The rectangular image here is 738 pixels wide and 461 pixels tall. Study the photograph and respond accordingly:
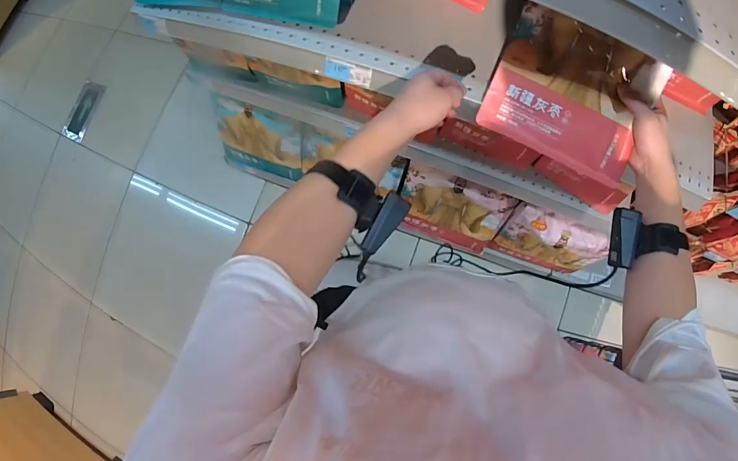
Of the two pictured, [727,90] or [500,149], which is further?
[500,149]

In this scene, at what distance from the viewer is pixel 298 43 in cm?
61.8

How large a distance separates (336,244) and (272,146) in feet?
2.888

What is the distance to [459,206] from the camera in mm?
1129

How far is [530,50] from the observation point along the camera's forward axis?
0.462 metres

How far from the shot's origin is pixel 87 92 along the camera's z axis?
1.771m

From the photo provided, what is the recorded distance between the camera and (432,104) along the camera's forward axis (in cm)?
45.1

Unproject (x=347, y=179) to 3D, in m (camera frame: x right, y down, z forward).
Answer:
(-0.021, -0.049, 0.393)

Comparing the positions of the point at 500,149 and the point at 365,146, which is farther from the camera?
the point at 500,149

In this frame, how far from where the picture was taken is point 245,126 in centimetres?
120.3

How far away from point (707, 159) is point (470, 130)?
1.669 ft

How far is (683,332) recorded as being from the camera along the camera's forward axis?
0.321m

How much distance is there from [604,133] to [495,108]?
15.4cm

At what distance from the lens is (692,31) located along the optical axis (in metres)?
0.268

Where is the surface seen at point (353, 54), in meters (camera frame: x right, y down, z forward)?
(-0.030, -0.280, 0.606)

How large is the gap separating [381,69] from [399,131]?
23.3 centimetres

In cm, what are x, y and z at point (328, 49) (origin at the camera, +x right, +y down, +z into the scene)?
(-7.2, -29.2, 61.1)

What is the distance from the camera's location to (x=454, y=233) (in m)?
1.271

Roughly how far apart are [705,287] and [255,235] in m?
2.260

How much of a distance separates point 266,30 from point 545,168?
0.654 m
